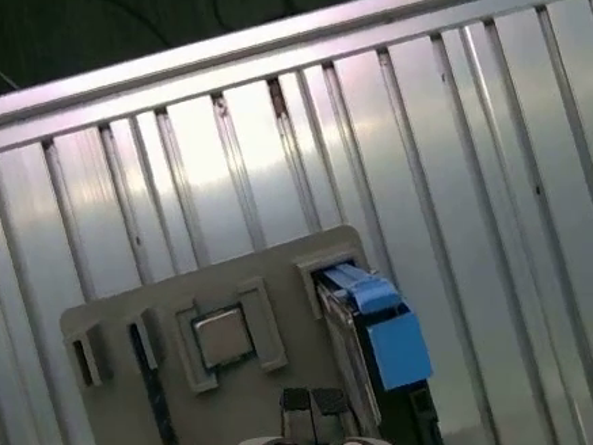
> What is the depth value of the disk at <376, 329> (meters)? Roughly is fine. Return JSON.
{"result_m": 0.21}
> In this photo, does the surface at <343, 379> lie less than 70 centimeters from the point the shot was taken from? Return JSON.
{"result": true}
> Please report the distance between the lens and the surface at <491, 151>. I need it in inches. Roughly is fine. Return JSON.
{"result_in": 15}
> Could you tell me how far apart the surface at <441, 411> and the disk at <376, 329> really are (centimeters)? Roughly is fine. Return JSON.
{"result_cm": 20}
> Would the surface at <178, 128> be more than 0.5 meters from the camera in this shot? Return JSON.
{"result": false}
